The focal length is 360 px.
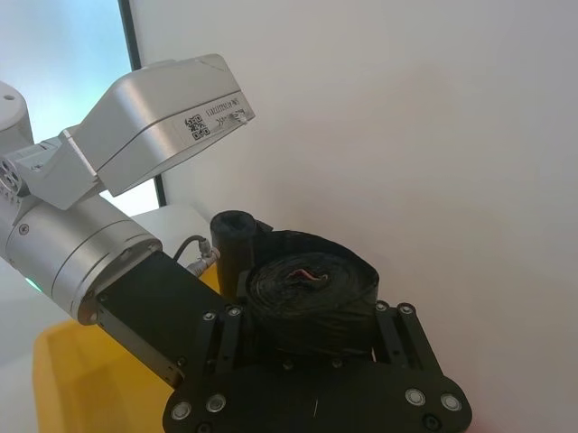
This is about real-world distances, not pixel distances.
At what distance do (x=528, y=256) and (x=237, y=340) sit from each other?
17.4 centimetres

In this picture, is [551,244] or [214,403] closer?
[214,403]

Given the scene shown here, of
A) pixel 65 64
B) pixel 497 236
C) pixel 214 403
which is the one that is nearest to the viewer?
pixel 214 403

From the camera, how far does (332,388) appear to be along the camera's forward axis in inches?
4.15

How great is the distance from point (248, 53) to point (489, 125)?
270mm

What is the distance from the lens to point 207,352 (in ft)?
0.420

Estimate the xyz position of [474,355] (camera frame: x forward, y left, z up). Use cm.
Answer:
(25.4, -13.3, -10.1)

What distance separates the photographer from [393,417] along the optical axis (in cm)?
9.6

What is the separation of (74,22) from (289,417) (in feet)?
2.795

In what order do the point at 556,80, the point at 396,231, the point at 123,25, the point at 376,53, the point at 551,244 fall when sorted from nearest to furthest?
1. the point at 556,80
2. the point at 551,244
3. the point at 376,53
4. the point at 396,231
5. the point at 123,25

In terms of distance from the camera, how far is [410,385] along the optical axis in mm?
104

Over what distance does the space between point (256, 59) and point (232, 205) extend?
0.742 ft

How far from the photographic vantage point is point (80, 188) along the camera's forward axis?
0.133 m

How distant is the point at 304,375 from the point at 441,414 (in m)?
0.039

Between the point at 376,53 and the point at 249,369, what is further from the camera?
the point at 376,53

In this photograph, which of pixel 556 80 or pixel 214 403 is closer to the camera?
pixel 214 403

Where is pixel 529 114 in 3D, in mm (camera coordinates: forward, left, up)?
(182, -124, 53)

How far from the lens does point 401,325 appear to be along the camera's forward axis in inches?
5.47

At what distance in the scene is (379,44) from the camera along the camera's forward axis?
24.3 cm

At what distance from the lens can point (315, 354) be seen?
0.407 ft

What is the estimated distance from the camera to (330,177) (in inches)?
12.91

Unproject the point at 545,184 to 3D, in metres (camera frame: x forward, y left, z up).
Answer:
(0.185, -0.134, 0.017)

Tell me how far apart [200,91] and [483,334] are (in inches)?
9.56
